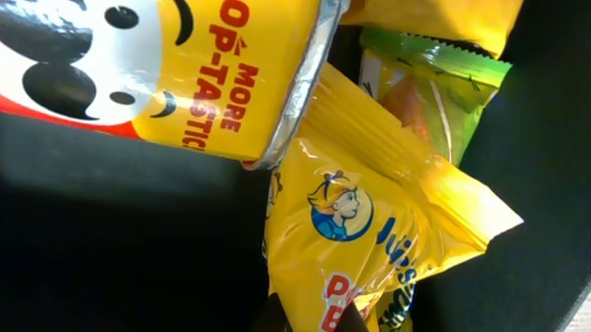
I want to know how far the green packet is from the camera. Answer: ~13.6 cm
